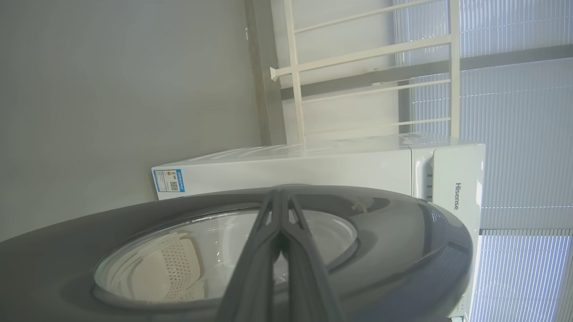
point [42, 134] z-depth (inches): 16.2
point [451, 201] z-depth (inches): 14.8
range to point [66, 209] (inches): 17.3
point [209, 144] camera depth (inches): 32.4
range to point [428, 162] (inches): 14.9
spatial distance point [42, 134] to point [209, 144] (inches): 18.0
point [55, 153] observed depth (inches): 16.9
